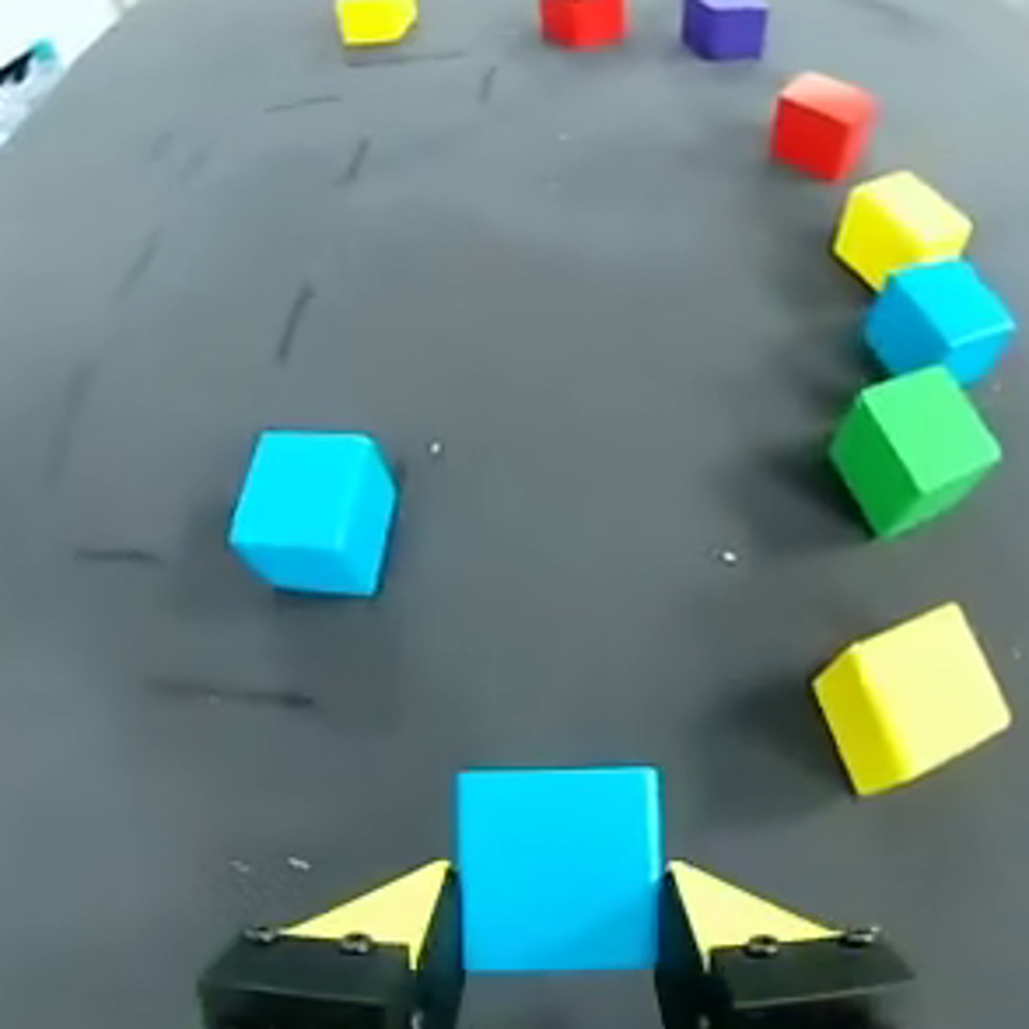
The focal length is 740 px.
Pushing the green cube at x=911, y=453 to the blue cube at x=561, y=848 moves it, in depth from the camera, closer
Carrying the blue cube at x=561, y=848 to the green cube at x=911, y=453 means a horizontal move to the right in the frame.
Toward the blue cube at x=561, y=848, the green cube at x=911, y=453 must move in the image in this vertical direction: down.
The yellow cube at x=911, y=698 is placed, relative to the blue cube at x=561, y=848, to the right in this shot.
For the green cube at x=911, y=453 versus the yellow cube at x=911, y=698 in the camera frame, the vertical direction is up.
